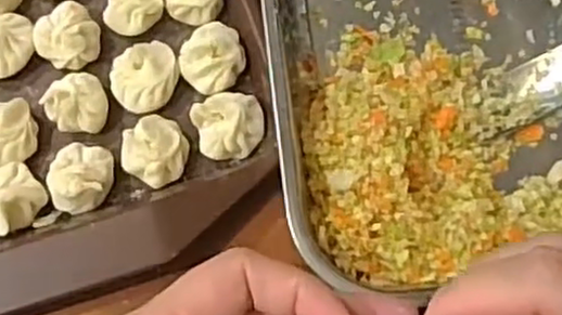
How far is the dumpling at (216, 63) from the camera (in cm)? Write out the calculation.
Edges: (212, 21), (212, 95)
Physical size ≈ 3.3 cm
Apparent size = 95 - 21 = 74 px
Focal length ≈ 740 px
Depth = focal length * physical size / apparent size = 740 * 3.3 / 74 = 33.0 cm
